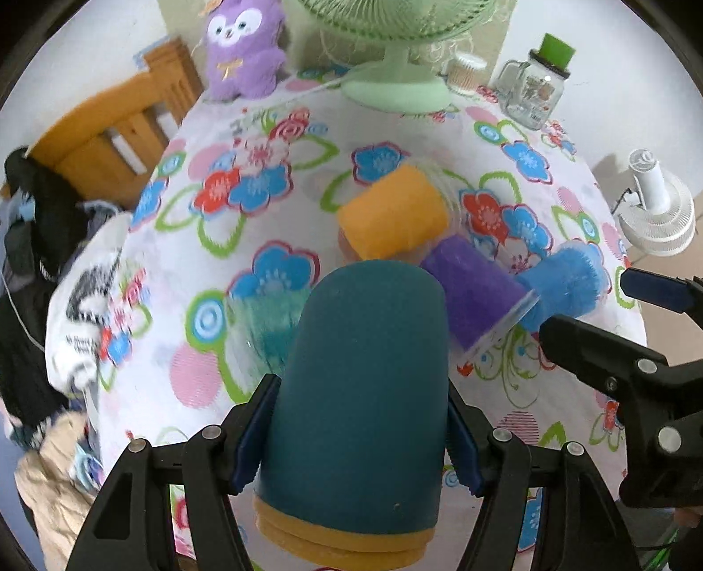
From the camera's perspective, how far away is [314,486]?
62mm

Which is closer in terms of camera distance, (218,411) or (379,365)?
(379,365)

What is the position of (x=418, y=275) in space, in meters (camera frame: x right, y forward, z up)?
(0.025, 0.102, 0.004)

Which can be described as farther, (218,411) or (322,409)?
(218,411)

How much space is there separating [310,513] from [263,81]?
0.49 m

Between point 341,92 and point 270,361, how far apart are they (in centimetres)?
39.7

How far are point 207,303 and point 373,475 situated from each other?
8.53 inches

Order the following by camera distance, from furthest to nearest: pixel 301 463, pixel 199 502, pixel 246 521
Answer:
pixel 246 521 > pixel 301 463 > pixel 199 502

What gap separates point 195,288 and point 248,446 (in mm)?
203

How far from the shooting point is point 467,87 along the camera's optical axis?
0.34 m

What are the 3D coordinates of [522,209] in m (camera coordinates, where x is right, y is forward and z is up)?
(0.200, 0.267, 0.094)

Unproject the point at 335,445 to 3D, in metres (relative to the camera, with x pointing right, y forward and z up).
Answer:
(-0.005, 0.068, -0.045)

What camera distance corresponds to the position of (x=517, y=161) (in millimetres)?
299

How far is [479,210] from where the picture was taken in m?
0.26

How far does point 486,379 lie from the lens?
202 millimetres

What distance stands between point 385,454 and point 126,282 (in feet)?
1.04

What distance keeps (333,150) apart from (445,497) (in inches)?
14.54

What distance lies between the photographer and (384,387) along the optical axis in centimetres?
7.7

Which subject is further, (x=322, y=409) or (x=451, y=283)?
(x=451, y=283)

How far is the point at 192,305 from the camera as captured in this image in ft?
0.73

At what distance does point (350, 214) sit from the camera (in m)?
0.20

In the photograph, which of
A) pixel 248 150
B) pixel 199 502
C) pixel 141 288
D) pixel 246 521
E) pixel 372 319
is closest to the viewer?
pixel 199 502

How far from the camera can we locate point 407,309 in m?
0.09
